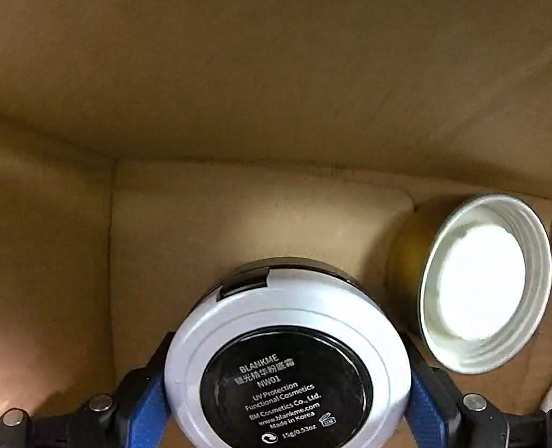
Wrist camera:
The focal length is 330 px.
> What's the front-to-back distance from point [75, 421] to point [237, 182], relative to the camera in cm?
6
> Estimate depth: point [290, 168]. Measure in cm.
11
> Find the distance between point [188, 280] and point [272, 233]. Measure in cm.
3
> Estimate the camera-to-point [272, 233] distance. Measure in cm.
11
